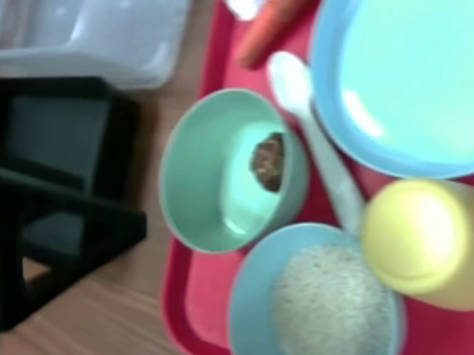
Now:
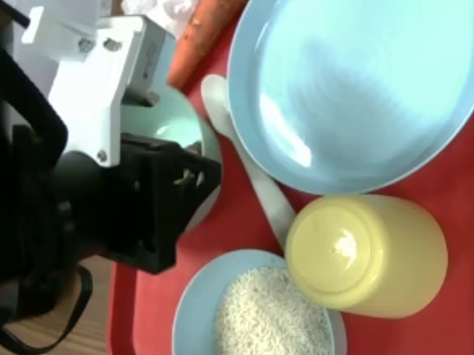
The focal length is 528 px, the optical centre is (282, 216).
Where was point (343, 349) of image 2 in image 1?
[402, 335]
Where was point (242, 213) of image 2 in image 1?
[307, 189]
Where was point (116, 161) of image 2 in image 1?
moved
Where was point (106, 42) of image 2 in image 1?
moved
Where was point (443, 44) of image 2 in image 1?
out of view
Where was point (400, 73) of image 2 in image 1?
out of view
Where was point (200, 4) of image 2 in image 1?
out of view
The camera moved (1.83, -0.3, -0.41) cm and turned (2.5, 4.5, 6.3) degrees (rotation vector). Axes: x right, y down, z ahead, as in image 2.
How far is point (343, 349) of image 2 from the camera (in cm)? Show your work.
In image 1: (402, 335)
Lens distortion: small
Without the rotation = (402, 335) rotated by (-2.5, -4.5, -6.3) degrees = (374, 346)
Parallax in x = 374 - 343 = 31 px
Pixels from centre = 374 - 282 = 92 px
Depth = (focal length * move right - pixels from centre * move ahead) / parallax = (528 * 1.83 - 92 * (-0.41)) / 31 = (966.24 - (-37.72)) / 31 = 1003.96 / 31 = 32.4 cm
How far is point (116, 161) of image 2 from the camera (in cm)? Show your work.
In image 1: it moved, so can't triangulate
Depth ~ 25.7 cm
